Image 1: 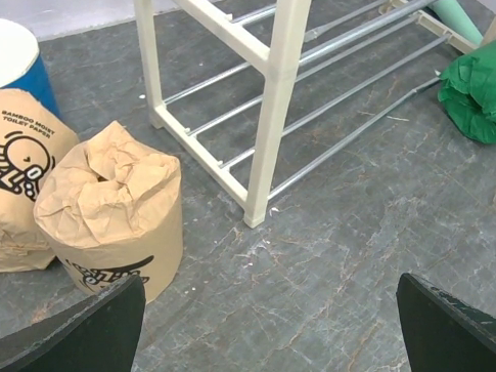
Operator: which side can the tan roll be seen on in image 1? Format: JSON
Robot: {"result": "left"}
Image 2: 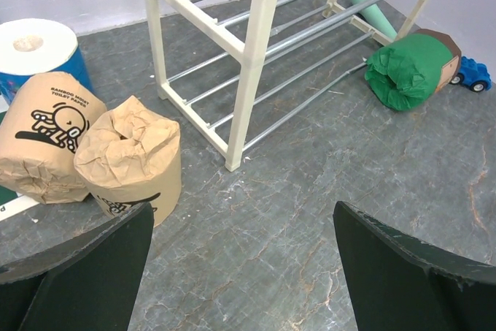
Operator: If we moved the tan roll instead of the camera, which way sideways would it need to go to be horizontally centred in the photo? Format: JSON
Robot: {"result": "right"}
